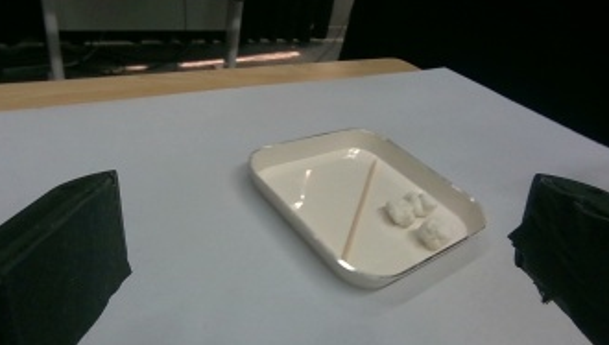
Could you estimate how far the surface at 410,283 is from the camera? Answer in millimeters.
Around 267 mm.
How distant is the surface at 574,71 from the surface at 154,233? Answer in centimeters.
Around 89.9 cm.
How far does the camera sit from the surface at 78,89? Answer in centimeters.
Around 42.0 cm.
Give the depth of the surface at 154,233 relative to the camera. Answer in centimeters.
Around 25.4 cm.
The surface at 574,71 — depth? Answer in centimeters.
Around 83.4 cm.
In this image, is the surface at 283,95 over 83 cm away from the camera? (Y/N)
N.
